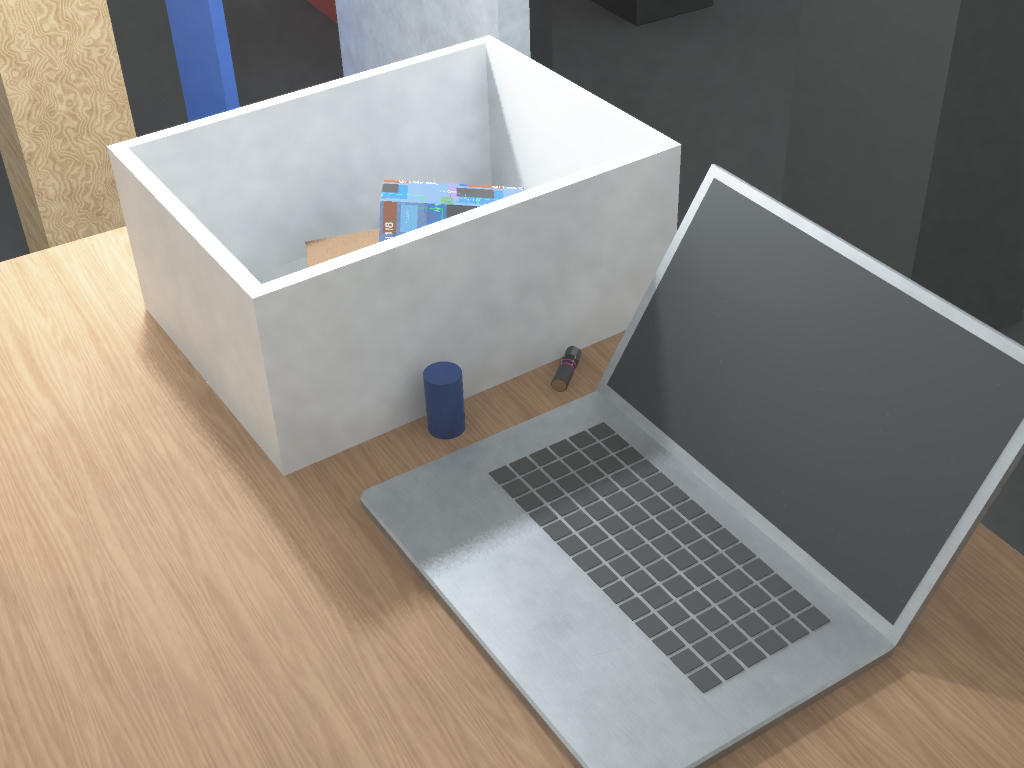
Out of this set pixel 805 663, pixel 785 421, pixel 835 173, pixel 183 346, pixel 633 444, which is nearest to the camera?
pixel 805 663

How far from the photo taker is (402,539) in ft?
3.21

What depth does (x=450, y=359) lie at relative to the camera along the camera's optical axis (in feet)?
3.61

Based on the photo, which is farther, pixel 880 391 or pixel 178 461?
pixel 178 461

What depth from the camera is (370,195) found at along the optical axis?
132.7 cm

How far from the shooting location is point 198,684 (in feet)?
2.92

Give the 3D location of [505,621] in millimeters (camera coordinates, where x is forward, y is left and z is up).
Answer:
(911, 4, -164)

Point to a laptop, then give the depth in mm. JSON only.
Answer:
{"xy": [722, 493], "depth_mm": 1005}

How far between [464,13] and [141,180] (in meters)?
1.66

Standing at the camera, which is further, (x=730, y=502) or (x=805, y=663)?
(x=730, y=502)

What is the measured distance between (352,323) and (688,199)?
2318 mm

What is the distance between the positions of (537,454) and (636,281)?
0.22 metres

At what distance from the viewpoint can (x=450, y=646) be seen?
2.987 feet

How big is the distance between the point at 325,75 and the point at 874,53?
194.5cm

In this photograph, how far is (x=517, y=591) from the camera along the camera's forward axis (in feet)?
3.06

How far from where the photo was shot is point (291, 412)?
3.380 feet

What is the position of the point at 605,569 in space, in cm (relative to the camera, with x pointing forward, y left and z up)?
(94.7, -6.7, -13.3)

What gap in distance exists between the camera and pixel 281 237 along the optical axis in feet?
4.24
